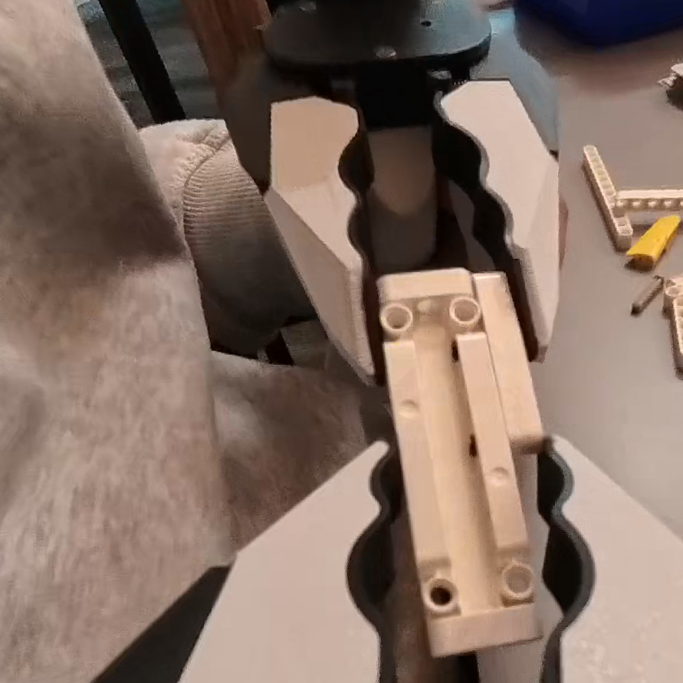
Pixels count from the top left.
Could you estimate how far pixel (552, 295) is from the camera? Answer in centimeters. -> About 15.0 centimeters.
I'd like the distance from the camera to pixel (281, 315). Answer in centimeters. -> Pixel (281, 315) sits about 31.9 centimeters away.
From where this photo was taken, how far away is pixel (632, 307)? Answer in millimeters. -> I'd estimate 272 millimeters.
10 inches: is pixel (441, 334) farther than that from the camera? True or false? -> false
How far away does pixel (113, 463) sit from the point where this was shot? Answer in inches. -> It's about 7.6 inches away.
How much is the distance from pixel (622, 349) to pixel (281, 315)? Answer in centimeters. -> It comes to 16.0 centimeters.
